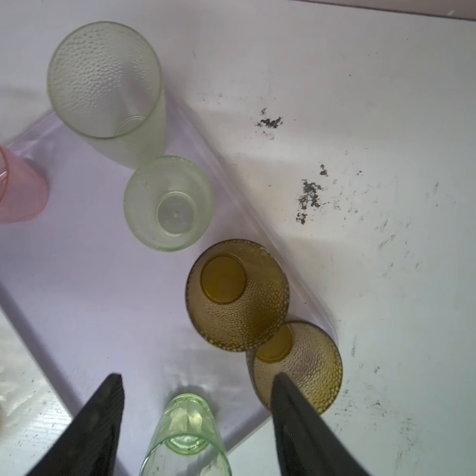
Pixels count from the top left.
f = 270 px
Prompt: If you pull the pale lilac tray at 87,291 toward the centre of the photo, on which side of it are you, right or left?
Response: right

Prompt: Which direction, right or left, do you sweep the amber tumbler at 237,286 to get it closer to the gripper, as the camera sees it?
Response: left

